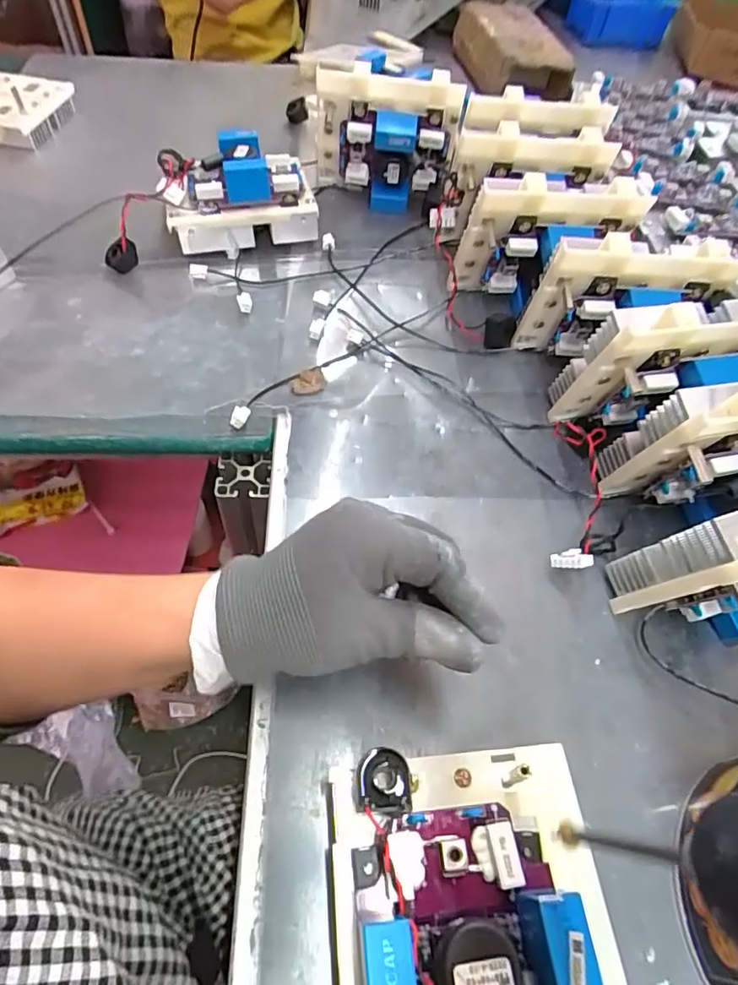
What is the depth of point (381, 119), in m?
0.497
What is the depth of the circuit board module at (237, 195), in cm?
50.6
